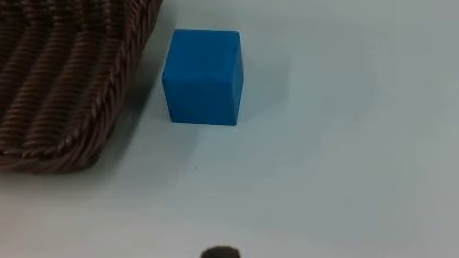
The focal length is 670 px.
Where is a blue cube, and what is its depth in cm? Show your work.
Pixel: (202, 75)
Endpoints: (200, 123), (203, 30)
Apparent size = sqrt((203 - 200)**2 + (123 - 30)**2) = 93 px
Physical size ~ 6.8 cm
Depth = focal length * physical size / apparent size = 670 * 6.8 / 93 = 49.0 cm
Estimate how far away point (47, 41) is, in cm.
54.1
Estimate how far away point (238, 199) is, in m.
0.455
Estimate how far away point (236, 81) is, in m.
0.479
